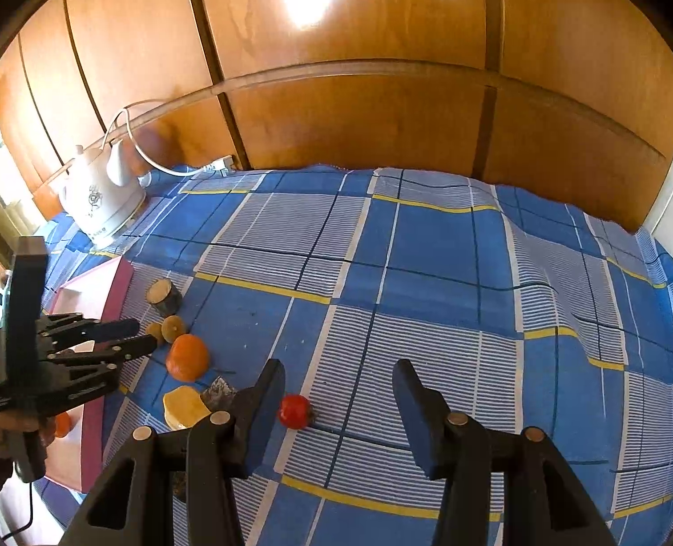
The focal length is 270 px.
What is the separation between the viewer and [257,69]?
0.981 ft

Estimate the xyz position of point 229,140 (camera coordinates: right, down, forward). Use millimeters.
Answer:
(-183, -232, 407)

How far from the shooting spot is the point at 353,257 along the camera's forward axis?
271 mm

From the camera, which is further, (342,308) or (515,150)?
(515,150)

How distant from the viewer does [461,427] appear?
0.066m

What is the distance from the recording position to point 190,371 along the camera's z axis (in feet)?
0.612

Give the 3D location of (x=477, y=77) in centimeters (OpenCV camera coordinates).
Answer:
(17.3, -24.9, 24.1)

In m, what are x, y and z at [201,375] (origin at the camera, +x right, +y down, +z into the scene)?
(-0.112, 0.083, 0.194)

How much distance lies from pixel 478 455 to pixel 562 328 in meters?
0.187

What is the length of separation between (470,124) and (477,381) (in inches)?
12.46

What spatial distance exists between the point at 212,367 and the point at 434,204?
300mm

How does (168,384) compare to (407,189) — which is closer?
(168,384)

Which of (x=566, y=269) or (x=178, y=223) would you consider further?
(x=178, y=223)

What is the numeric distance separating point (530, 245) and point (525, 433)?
256 millimetres

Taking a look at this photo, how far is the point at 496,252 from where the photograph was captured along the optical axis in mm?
247

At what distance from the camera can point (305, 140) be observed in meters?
0.386

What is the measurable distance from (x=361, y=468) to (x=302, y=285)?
16.9 cm

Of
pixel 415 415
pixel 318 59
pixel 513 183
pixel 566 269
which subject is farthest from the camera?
pixel 513 183

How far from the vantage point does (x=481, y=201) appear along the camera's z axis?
0.293 metres

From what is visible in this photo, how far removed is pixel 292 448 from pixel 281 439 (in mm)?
11

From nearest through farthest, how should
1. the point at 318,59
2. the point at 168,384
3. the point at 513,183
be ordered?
the point at 168,384
the point at 318,59
the point at 513,183

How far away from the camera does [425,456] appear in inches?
2.47

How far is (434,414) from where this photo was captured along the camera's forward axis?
2.91 inches
